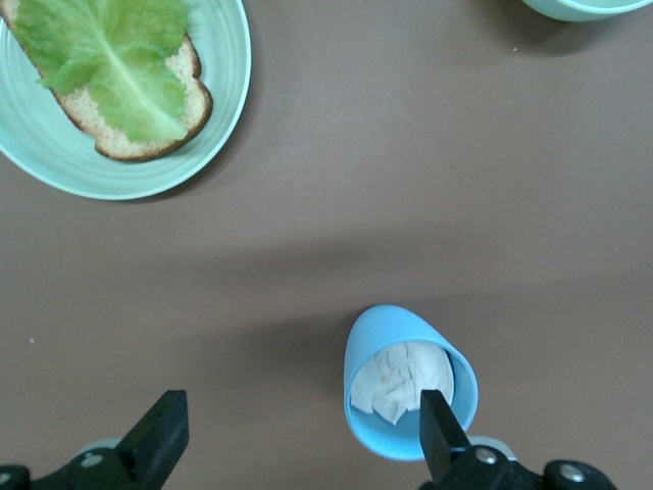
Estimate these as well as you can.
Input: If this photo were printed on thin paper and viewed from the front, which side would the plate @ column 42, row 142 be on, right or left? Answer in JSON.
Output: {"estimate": "left"}
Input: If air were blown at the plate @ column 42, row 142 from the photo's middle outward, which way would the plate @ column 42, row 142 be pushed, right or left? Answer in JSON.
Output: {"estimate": "left"}
